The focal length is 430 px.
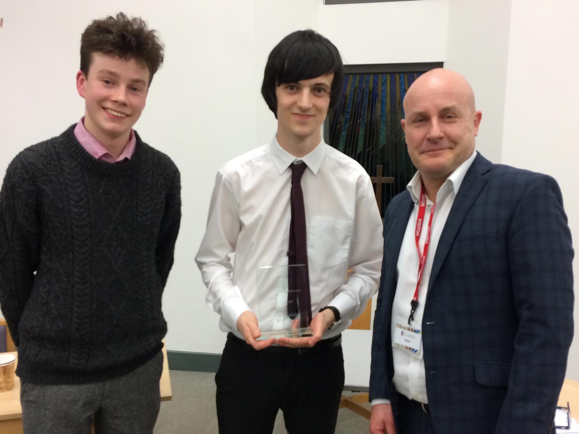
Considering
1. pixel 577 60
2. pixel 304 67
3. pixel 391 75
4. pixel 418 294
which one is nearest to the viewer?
pixel 418 294

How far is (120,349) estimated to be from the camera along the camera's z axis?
4.20 feet

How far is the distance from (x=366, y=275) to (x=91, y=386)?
102cm

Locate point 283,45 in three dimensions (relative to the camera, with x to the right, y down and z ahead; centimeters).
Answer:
(-2, -62, 154)

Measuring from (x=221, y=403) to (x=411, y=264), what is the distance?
0.86 metres

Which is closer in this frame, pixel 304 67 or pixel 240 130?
pixel 304 67

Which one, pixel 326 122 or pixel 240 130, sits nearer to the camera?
pixel 240 130

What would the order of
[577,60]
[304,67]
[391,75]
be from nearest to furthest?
[304,67]
[577,60]
[391,75]

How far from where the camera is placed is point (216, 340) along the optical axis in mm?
3556

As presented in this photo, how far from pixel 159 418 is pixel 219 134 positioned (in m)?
2.11

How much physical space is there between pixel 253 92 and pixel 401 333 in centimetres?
242

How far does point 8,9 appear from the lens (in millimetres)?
3209

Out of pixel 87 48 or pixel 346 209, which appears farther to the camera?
pixel 346 209

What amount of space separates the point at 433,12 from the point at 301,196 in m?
2.86

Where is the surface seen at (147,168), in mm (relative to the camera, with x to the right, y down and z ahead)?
(-468, -160, 1394)

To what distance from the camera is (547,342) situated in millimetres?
1027

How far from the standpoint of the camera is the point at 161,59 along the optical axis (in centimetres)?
144

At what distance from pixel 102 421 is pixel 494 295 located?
1.21 metres

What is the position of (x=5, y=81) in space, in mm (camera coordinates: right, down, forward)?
(-2231, -1062, 3285)

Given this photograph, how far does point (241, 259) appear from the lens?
162cm

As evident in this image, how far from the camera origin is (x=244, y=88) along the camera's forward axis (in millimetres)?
3230

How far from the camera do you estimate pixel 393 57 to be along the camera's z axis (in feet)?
12.1

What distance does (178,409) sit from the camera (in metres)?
3.07
